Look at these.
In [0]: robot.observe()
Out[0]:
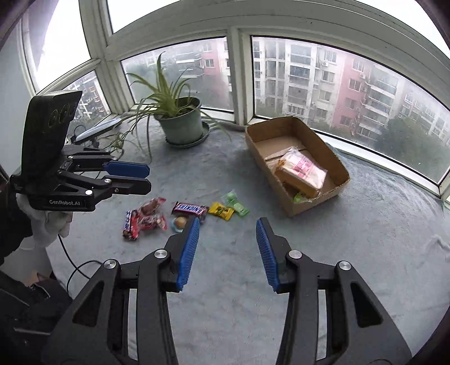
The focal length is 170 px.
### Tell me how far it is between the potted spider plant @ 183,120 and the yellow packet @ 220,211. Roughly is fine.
approximately 27 centimetres

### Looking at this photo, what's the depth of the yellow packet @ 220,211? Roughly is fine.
approximately 36 centimetres

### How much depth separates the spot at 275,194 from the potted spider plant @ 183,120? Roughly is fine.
approximately 7 centimetres

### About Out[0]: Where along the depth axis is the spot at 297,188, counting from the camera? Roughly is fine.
approximately 35 centimetres

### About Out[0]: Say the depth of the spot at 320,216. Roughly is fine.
approximately 33 centimetres

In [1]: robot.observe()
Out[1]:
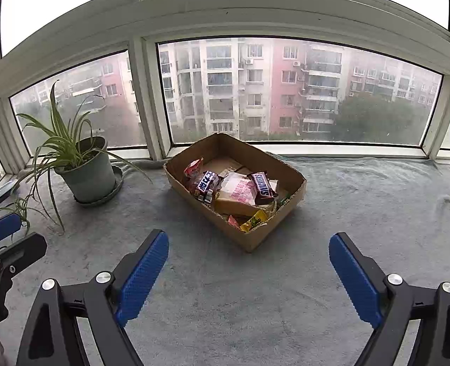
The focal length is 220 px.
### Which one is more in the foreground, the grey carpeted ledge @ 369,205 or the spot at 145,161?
the grey carpeted ledge @ 369,205

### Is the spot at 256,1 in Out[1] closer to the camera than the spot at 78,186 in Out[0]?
no

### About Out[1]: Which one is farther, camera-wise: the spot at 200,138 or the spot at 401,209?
the spot at 200,138

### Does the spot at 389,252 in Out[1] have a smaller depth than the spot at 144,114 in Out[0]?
yes

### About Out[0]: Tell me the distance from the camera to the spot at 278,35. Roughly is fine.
approximately 32 centimetres

